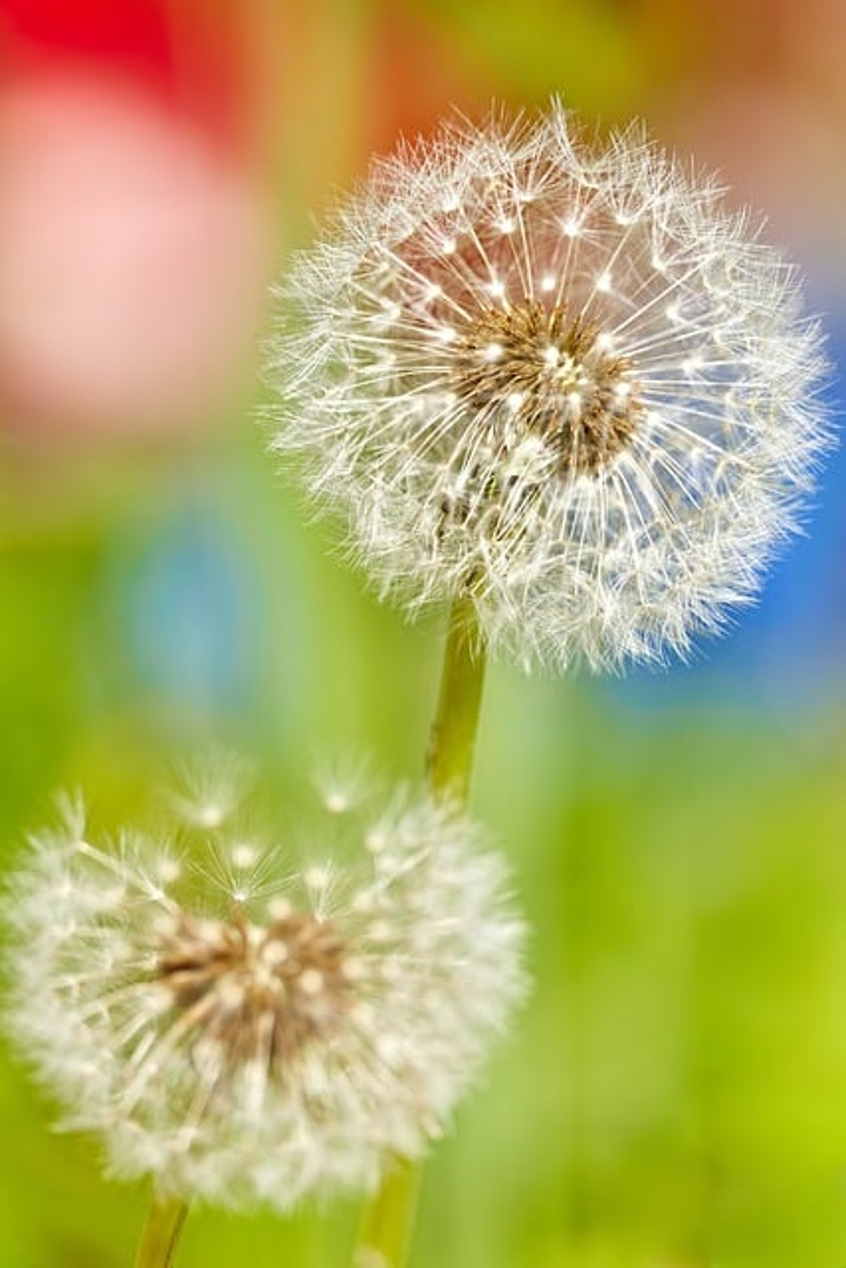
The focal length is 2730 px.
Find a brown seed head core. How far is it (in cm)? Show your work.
Location: (256, 985)
Edges: (155, 975), (349, 991)
Size in pixels = √((349 - 155)² + (991 - 975)²) = 195 px
True size ≈ 1.5 cm
Distance = focal length × true size / size in pixels = 2730 × 1.5 / 195 = 21.0 cm
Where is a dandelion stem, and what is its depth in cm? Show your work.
Location: (456, 706)
Edges: (448, 795), (468, 597)
Size in pixels = √((468 - 448)² + (795 - 597)²) = 199 px
True size ≈ 1.5 cm
Distance = focal length × true size / size in pixels = 2730 × 1.5 / 199 = 20.6 cm
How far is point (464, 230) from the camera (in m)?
0.241
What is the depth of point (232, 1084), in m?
0.208
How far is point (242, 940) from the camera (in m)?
0.210
